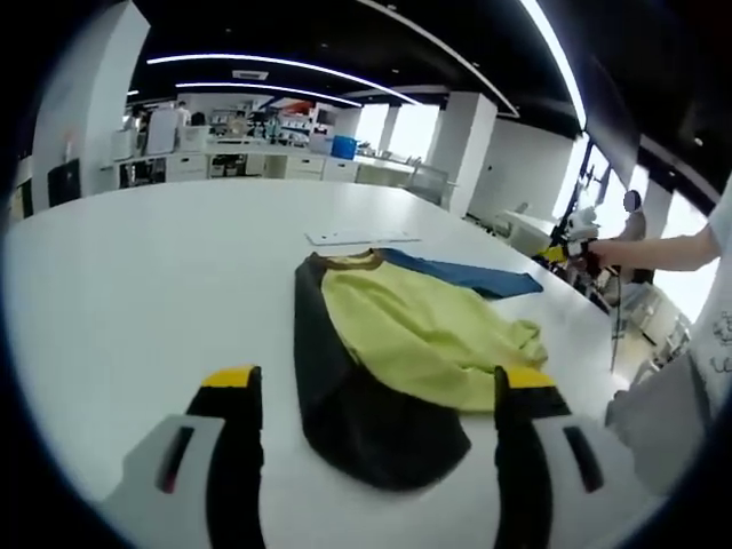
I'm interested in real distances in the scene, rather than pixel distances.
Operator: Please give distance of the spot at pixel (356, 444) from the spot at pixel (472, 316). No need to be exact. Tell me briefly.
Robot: roughly 257 mm
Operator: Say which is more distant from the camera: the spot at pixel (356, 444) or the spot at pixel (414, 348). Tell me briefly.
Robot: The spot at pixel (414, 348) is deeper.
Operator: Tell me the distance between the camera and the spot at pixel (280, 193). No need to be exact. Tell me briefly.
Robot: Approximately 704 mm.
